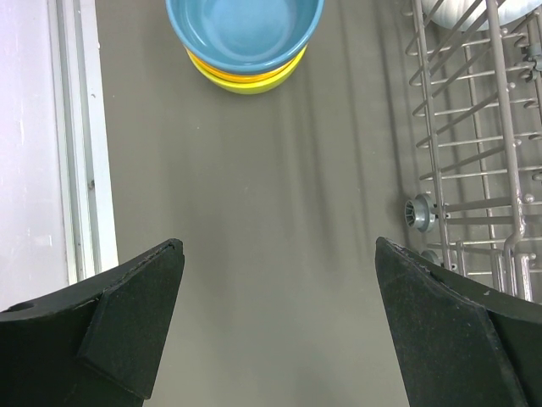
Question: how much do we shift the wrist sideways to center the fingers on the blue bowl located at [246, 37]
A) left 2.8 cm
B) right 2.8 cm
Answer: A

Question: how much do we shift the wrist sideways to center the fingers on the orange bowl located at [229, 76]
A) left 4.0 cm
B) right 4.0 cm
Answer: A

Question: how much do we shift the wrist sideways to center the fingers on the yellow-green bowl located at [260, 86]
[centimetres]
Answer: Left 1.5 cm.

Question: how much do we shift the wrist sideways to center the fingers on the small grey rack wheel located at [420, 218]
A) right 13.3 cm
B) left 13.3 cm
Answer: A

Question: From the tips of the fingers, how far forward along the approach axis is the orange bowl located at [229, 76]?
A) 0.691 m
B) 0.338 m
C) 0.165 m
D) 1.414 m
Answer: C

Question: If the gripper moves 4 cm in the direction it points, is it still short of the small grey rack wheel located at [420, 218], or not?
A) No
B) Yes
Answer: B

